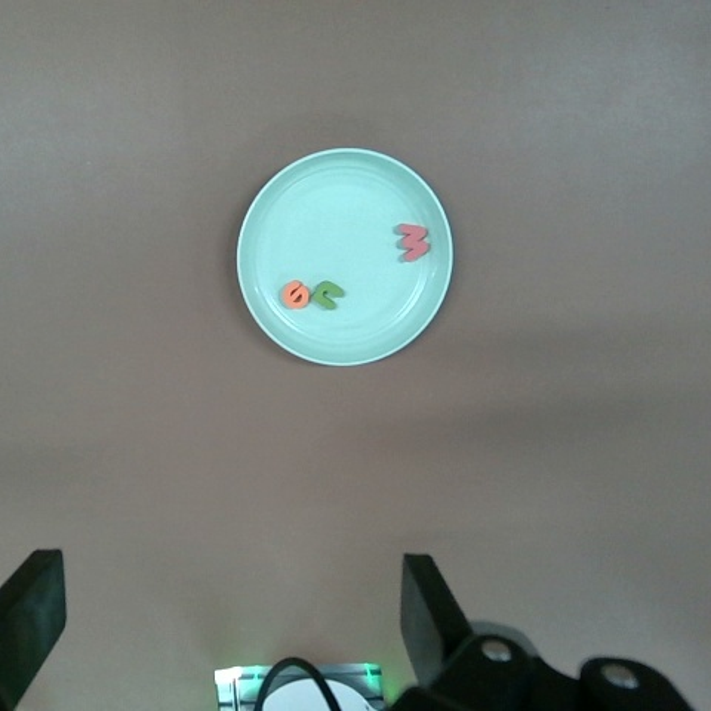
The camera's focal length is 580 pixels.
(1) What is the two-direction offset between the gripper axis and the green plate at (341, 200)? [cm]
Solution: You'd move 7.5 cm right and 16.2 cm up.
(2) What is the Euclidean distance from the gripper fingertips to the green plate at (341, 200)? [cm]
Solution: About 43.1 cm from the green plate at (341, 200).
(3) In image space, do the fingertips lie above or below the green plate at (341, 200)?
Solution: In the shot, the fingertips are below the green plate at (341, 200).
